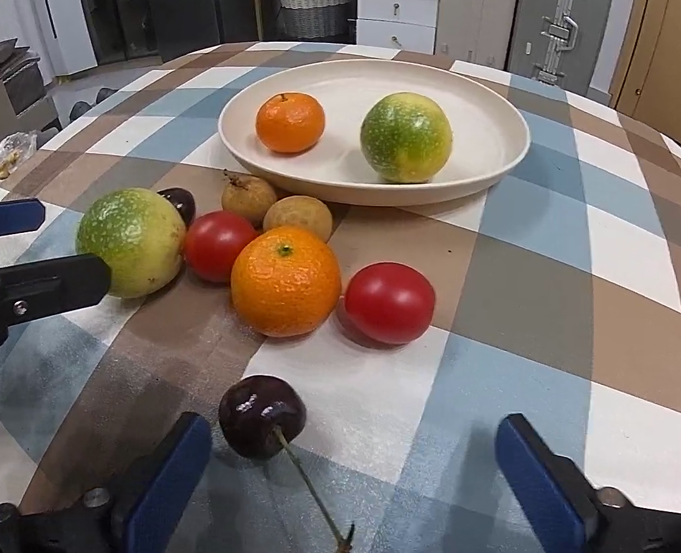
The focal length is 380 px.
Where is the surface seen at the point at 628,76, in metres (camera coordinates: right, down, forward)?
(1.831, -1.378, 1.707)

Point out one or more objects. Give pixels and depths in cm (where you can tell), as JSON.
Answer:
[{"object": "stemmed cherry", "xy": [261, 416], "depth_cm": 11.8}, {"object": "checked tablecloth", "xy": [614, 285], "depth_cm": 18.4}, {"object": "orange mandarin", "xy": [290, 121], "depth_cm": 23.7}, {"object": "cream plate", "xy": [511, 138], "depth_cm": 25.1}, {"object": "dark cherry", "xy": [179, 202]}]

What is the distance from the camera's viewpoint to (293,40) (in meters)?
1.848

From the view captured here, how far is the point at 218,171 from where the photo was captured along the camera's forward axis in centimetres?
26.1

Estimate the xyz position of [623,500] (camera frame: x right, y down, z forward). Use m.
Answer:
(0.065, 0.049, 0.058)

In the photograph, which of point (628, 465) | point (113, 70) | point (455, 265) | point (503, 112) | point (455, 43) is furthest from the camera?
point (113, 70)

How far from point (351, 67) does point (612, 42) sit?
7.995 feet

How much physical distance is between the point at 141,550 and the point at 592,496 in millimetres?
101

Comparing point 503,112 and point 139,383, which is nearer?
point 139,383

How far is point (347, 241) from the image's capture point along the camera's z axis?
206 millimetres

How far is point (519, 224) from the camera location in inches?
8.46

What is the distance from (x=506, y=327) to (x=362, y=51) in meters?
0.434

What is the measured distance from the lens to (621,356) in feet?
0.503

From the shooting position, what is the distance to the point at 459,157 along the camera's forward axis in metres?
0.260

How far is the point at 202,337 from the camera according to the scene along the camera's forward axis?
168 mm

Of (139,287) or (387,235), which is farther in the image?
(387,235)

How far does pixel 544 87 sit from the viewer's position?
0.393 meters

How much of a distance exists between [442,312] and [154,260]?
13.6 cm
